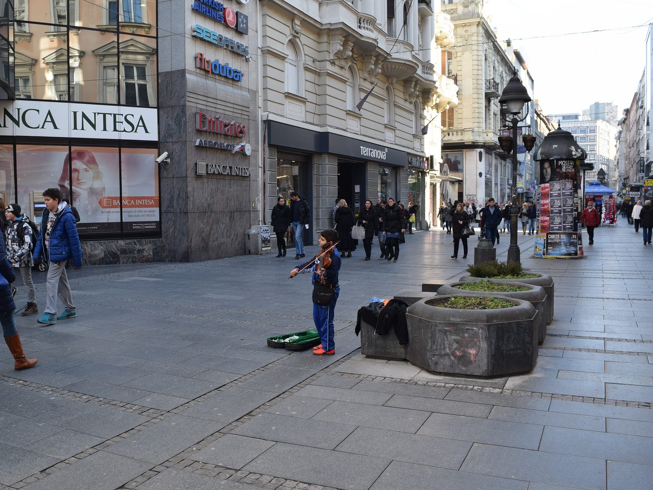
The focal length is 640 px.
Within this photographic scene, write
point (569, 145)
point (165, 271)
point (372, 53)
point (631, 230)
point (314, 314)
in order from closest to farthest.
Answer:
point (314, 314) < point (165, 271) < point (569, 145) < point (372, 53) < point (631, 230)

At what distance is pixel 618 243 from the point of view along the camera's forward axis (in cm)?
2553

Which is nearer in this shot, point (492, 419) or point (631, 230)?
point (492, 419)

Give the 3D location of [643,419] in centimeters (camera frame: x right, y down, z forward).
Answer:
(240, 132, 488)

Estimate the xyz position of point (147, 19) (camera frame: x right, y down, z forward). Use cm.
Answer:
(-483, -607, 1702)

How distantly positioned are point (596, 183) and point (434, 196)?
14610 mm

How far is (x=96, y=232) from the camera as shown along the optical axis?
16.6 metres

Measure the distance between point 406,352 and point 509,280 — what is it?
226cm

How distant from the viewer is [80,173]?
1641 centimetres

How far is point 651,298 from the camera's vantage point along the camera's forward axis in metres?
11.0

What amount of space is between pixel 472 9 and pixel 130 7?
1607 inches

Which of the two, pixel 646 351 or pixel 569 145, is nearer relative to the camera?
pixel 646 351

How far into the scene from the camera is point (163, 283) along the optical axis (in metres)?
12.8

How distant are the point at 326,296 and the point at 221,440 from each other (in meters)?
2.52

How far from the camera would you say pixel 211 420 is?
4949 mm

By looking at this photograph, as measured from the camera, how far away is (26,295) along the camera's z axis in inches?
436

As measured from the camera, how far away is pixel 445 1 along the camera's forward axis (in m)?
54.0

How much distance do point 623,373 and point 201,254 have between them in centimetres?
1298

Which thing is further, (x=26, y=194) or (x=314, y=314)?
(x=26, y=194)

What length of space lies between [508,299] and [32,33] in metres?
14.1

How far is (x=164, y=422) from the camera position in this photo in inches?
193

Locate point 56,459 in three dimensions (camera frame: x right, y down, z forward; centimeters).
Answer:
(-180, 143, 418)

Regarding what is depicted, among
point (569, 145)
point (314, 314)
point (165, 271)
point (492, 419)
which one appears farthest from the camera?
point (569, 145)
